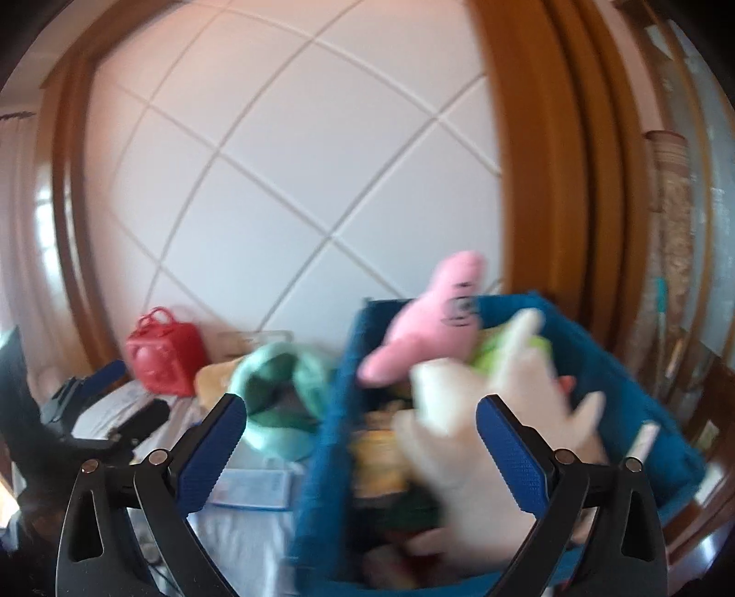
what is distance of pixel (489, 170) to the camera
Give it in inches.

Roughly 24.1 inches

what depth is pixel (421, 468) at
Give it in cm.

Roughly 21.1 centimeters

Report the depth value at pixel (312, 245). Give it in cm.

Roughly 72.7 centimeters

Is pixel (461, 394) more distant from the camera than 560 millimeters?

No

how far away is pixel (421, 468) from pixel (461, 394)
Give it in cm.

Roughly 7.9 centimeters

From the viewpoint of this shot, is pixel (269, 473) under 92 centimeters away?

Yes

